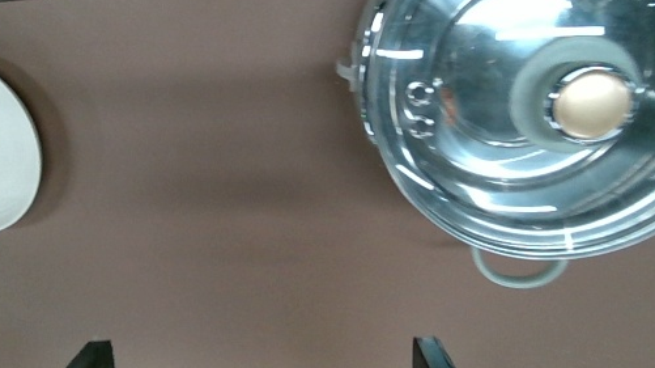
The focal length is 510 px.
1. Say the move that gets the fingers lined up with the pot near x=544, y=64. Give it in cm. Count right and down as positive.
(15.3, -10.1)
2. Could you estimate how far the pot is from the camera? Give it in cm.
28.6
